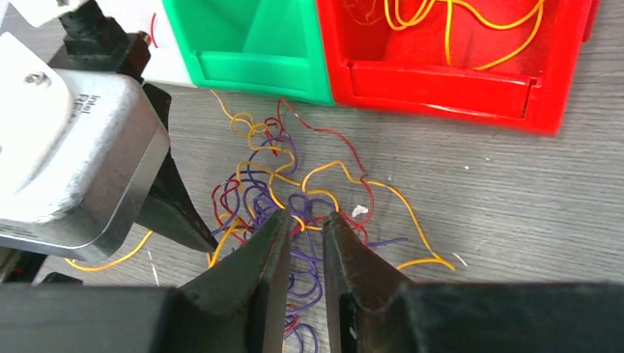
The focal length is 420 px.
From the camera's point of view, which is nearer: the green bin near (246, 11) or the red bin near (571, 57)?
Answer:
Looks like the red bin.
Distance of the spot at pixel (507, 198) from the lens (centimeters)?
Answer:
22.1 cm.
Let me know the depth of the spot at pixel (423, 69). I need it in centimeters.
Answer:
Approximately 21.1 cm.
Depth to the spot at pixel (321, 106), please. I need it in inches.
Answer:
11.4 in from the camera.
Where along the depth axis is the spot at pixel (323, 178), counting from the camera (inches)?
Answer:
Roughly 10.9 in from the viewpoint.
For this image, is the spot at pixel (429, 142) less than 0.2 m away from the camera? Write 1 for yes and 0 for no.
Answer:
0
